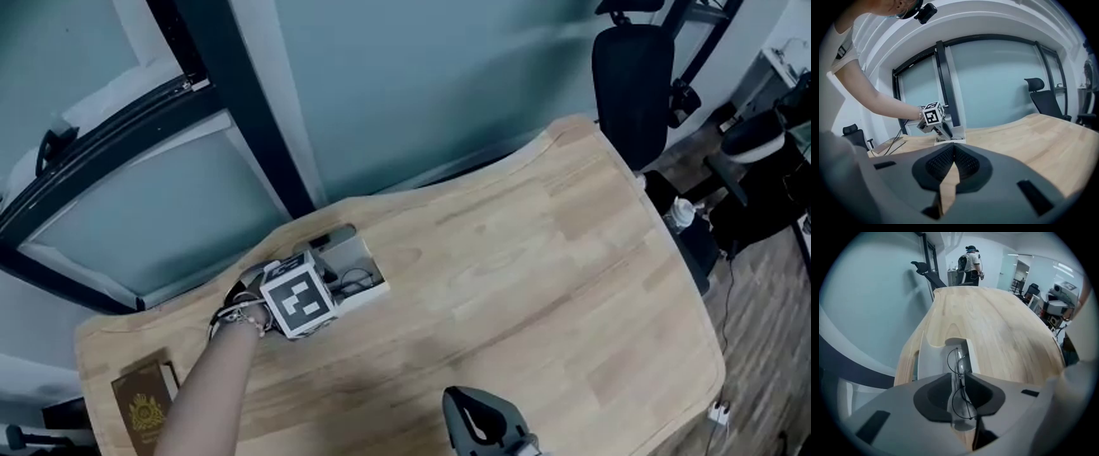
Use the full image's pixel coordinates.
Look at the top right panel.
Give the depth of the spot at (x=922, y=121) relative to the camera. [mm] Maybe 304 millimetres.
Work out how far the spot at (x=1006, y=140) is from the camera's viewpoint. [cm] Depth: 22.9 centimetres.
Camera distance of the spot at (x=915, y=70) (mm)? Roughly 787 millimetres.
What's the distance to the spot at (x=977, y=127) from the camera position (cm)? Roughly 78.9 centimetres.
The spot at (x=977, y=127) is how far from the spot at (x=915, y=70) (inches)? That's roughly 46.8 inches.
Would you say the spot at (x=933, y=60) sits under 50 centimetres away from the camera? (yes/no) No
